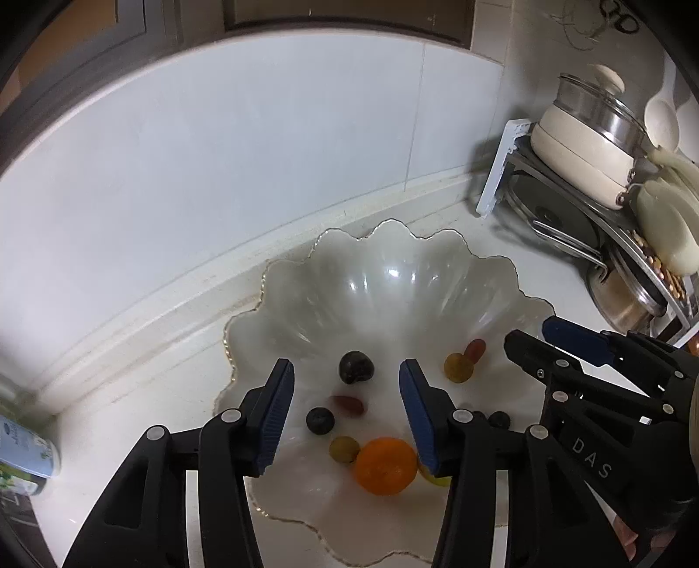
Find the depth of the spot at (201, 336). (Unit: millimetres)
roughly 257 millimetres
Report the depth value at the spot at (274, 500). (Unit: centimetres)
roughly 12.3 centimetres
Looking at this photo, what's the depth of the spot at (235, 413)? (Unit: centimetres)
roughly 7.6 centimetres
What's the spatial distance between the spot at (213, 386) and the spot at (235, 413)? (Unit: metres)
roughly 0.183 metres
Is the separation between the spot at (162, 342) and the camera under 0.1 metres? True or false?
false
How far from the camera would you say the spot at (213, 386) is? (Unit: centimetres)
roughly 22.6 centimetres
